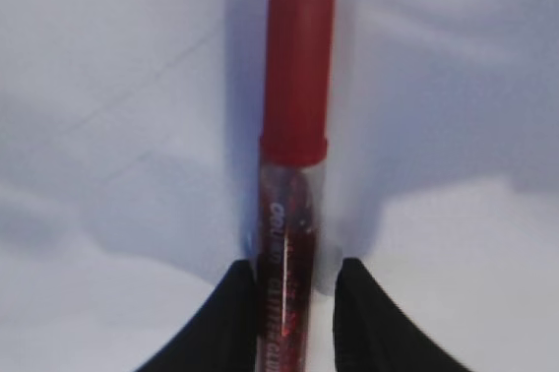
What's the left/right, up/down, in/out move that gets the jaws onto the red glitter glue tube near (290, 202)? 0 mm to the left, 26 mm up, 10 mm back
